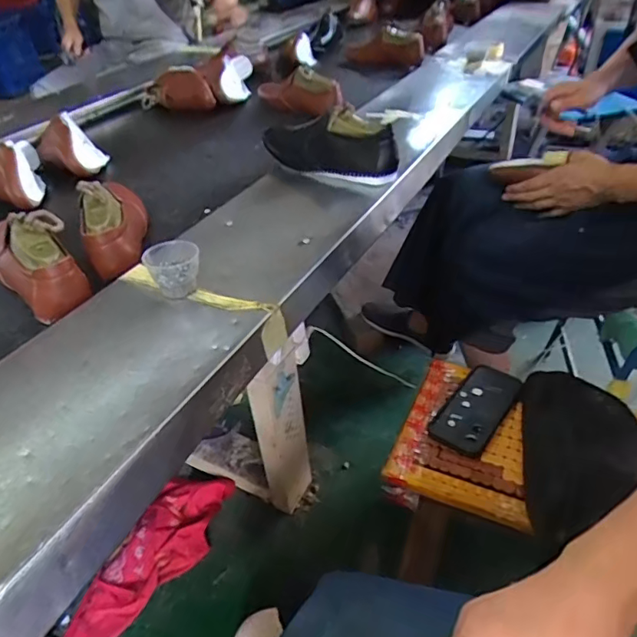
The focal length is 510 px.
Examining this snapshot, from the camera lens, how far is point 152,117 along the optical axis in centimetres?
138.6

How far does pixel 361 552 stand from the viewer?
114.4 cm

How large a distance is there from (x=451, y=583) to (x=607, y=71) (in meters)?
0.926

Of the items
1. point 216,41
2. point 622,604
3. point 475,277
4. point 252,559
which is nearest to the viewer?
point 622,604

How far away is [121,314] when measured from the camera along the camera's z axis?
0.593 metres

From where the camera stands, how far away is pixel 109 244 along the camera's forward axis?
70.1cm

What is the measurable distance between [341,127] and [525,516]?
62.5cm

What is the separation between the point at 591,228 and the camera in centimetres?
89.4

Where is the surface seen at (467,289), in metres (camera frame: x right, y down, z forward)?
(0.284, -0.055, 0.984)

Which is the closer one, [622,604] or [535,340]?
[622,604]

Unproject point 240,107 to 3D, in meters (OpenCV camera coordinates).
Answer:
(-0.209, -0.566, 1.381)

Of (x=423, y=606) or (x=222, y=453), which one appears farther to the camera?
(x=222, y=453)

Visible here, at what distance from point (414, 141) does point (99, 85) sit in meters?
1.088

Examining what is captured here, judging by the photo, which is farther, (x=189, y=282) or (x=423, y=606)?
(x=189, y=282)

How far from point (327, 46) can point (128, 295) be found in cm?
151.7

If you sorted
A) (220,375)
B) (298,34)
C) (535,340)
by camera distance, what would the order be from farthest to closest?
(298,34), (535,340), (220,375)

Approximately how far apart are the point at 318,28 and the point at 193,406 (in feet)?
5.616

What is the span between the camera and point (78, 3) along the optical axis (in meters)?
1.755

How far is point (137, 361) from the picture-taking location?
1.736 feet

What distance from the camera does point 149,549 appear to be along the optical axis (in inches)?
42.67

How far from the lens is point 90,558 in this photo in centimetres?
40.2

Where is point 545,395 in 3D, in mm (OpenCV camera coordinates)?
(334, 113, 756)

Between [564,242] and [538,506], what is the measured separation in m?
0.497
